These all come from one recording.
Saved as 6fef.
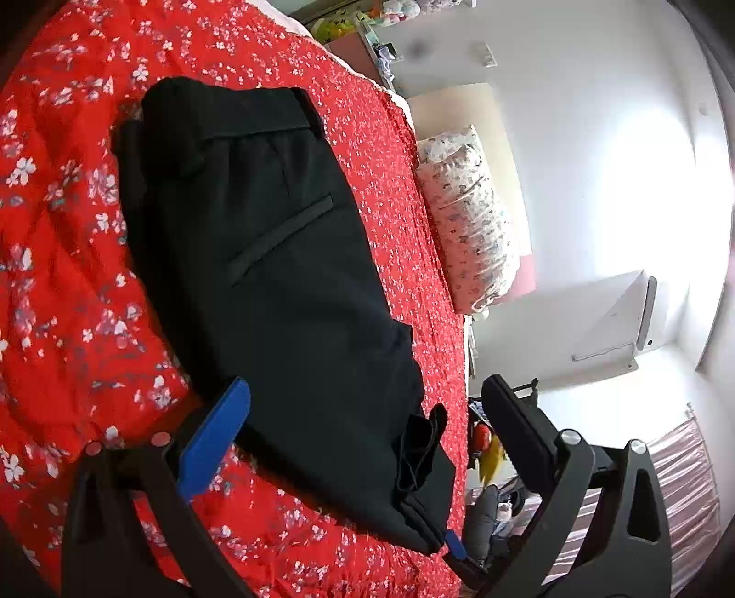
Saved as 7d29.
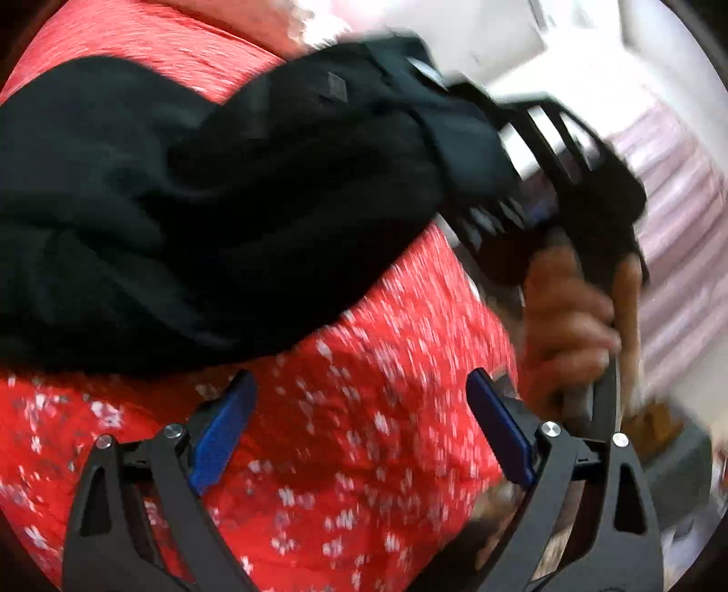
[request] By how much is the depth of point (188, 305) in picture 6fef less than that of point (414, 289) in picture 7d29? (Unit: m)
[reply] 0.282
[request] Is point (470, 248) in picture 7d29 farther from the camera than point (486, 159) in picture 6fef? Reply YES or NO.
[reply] NO
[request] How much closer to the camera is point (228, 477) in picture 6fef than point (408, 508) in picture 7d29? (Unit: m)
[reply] 0.055
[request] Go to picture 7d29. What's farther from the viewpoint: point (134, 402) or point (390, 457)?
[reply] point (390, 457)
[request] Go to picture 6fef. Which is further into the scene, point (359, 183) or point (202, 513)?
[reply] point (359, 183)
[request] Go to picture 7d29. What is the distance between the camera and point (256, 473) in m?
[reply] 0.108
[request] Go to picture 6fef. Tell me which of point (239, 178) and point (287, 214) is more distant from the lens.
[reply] point (287, 214)
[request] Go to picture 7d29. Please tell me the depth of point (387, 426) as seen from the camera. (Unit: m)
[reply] 0.194
